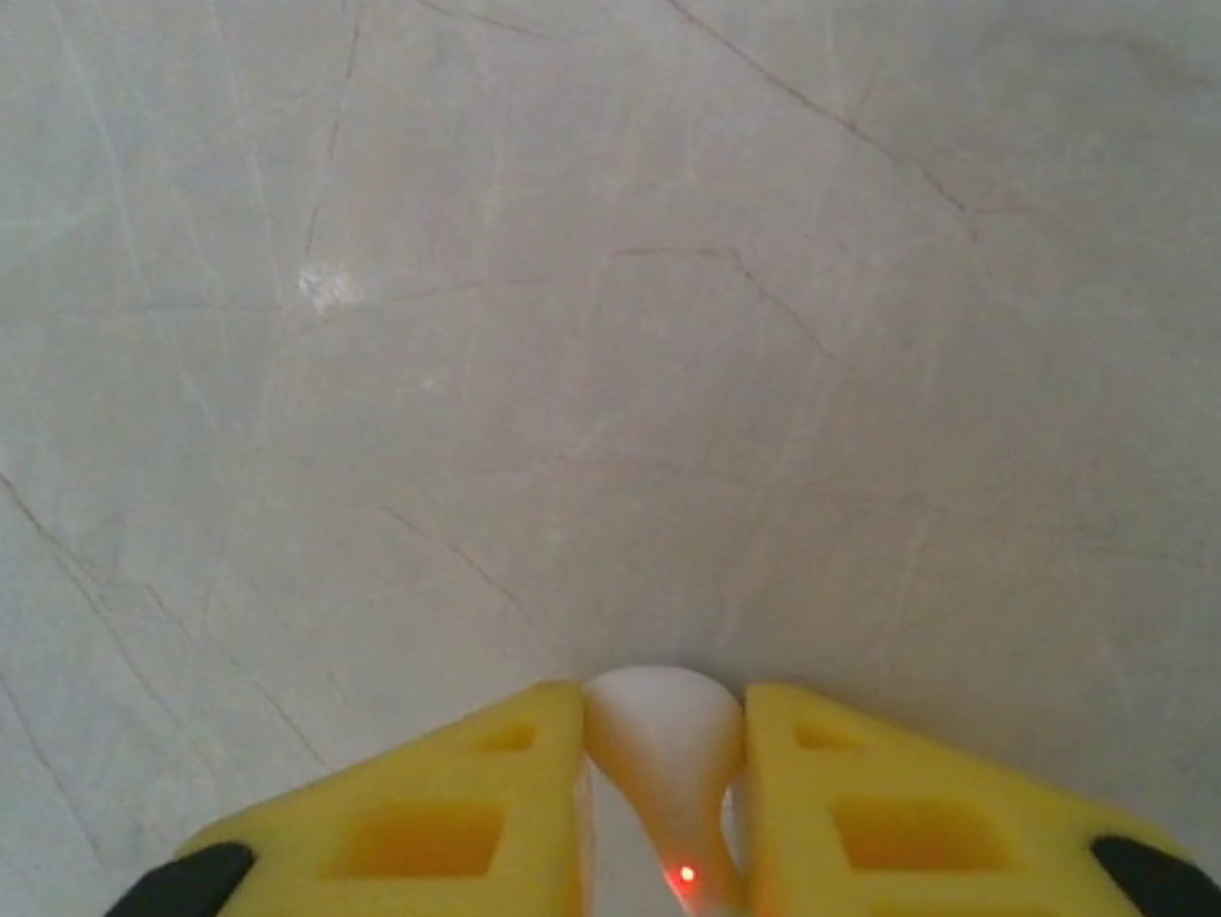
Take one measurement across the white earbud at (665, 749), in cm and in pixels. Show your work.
Physical size ≈ 1.9 cm
Edges: (661, 667), (672, 874)
Size in pixels = √((672 - 661)² + (874 - 667)²) = 207 px
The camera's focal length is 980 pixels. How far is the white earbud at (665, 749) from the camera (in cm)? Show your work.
Distance = focal length × physical size / size in pixels = 980 × 1.9 / 207 = 9.0 cm
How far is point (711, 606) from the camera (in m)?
0.092
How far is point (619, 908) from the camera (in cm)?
10.1
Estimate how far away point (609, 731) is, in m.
0.089
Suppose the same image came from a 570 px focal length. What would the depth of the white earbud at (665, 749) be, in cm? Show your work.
Distance = focal length × physical size / size in pixels = 570 × 1.9 / 207 = 5.2 cm
